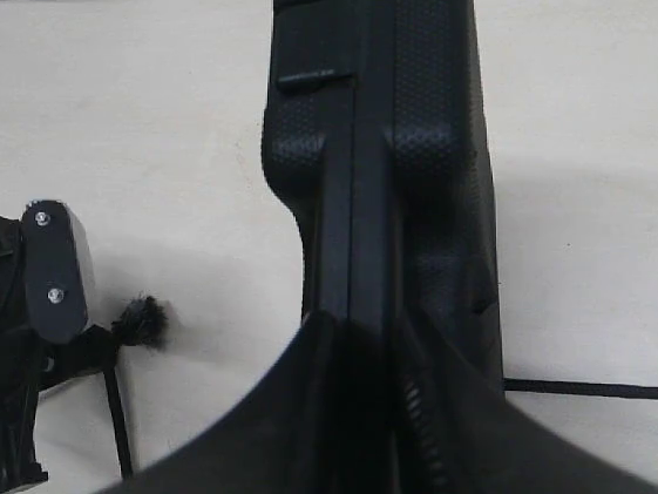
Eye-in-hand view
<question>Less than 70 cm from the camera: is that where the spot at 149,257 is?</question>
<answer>yep</answer>
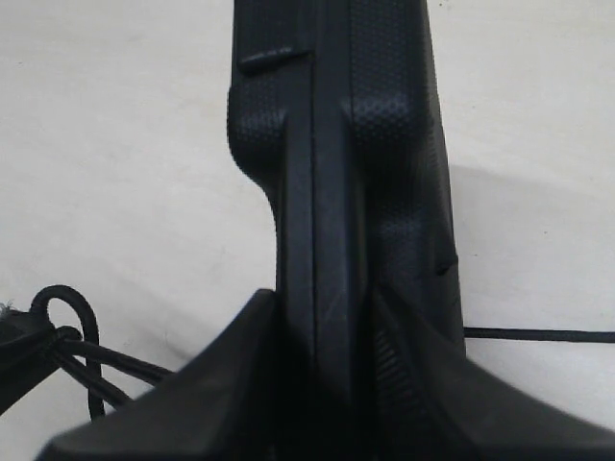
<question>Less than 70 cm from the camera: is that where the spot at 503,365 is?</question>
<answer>yep</answer>
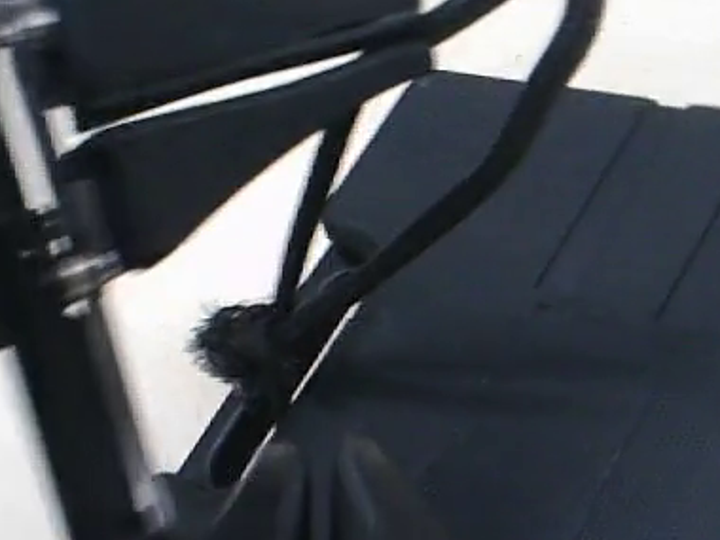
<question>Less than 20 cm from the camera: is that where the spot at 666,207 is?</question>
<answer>nope</answer>
